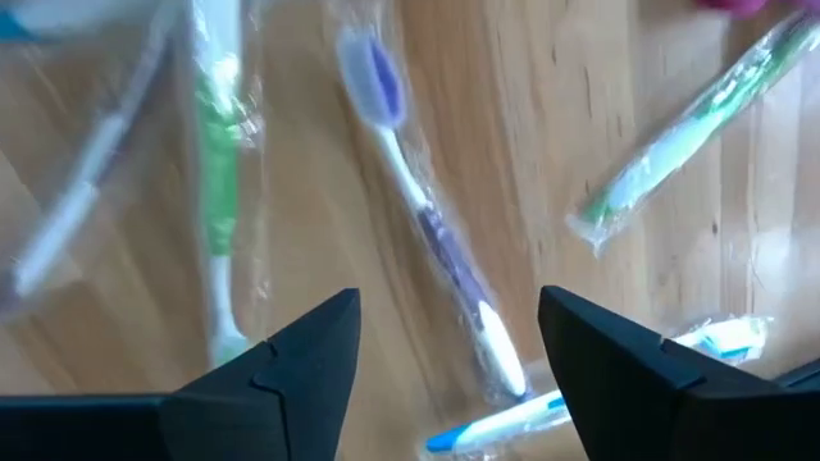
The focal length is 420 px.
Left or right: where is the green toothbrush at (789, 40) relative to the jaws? To line up with the green toothbrush at (789, 40), the gripper must shift right.
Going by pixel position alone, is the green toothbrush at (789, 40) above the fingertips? Yes.
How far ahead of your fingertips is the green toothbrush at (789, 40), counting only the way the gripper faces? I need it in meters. Measured along the approach axis, the fingertips are short of the green toothbrush at (789, 40) by 0.092 m.
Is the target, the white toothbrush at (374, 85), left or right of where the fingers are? To line up with the white toothbrush at (374, 85), the gripper must shift left.
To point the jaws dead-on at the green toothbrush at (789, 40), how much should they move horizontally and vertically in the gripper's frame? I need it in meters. The sideways and vertical offset from the gripper's axis to the green toothbrush at (789, 40) is 0.143 m right and 0.069 m up.
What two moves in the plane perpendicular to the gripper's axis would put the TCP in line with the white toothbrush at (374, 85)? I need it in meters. The in-plane displacement from the gripper axis to the white toothbrush at (374, 85) amounts to 0.025 m left and 0.053 m up.
